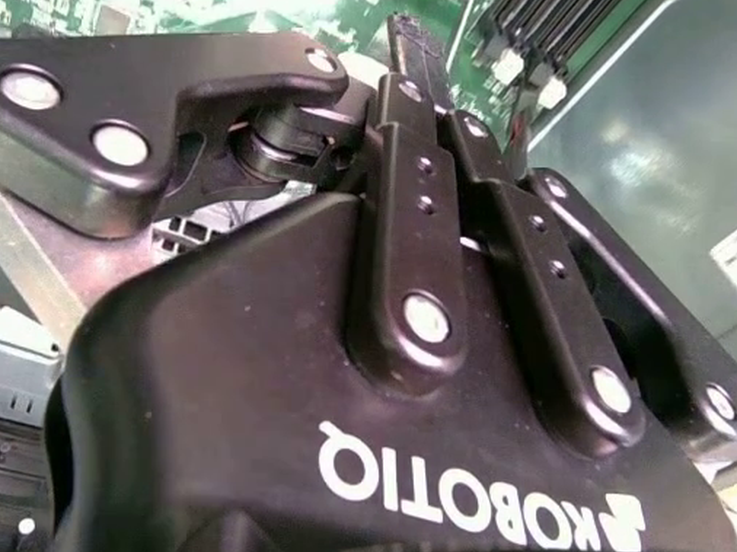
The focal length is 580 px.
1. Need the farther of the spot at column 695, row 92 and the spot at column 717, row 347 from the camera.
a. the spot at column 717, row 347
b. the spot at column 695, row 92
b.
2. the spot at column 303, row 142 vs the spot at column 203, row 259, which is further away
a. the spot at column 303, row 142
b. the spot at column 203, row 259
a.
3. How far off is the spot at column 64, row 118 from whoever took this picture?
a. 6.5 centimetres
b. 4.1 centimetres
a.
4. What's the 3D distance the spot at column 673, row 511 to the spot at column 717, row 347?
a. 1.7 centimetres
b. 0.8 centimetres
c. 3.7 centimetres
c.
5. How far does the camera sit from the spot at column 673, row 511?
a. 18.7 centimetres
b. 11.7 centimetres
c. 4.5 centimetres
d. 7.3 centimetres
d.
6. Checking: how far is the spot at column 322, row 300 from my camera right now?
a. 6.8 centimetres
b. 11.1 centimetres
a.
